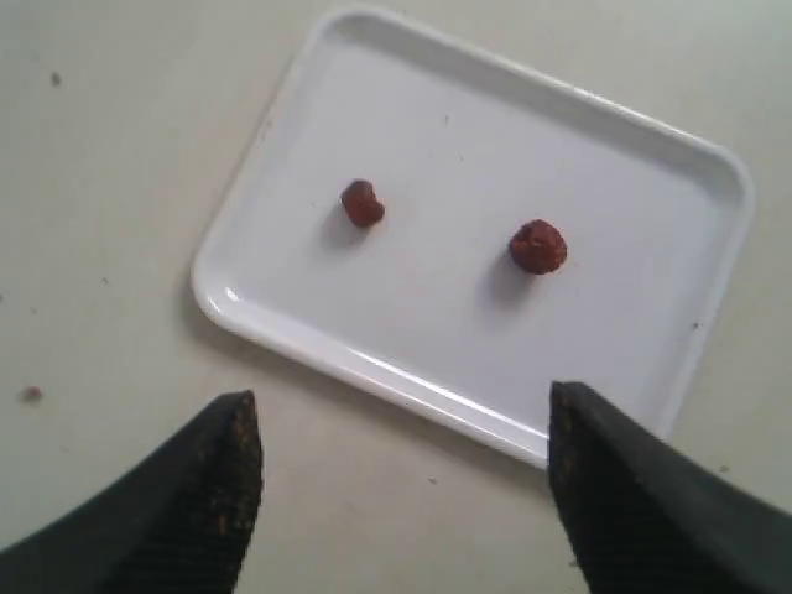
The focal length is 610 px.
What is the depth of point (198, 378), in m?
0.312
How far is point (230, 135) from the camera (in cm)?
32.9
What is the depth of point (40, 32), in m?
0.332
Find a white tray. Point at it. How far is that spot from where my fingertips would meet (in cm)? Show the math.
Where the fingertips would meet: at (402, 431), depth ≈ 12.0 cm
White tray: at (474, 145), depth ≈ 33.4 cm
Ahead = object depth - fingertip depth = 33.4 - 12.0 = 21.4 cm
Right of the fingertips ≈ 4.2 cm
Down from the fingertips ≈ -10.0 cm
Total distance = sqrt(ahead^2 + right^2 + down^2) = sqrt(21.4^2 + 4.2^2 + (-10.0)^2) = 24.0 cm
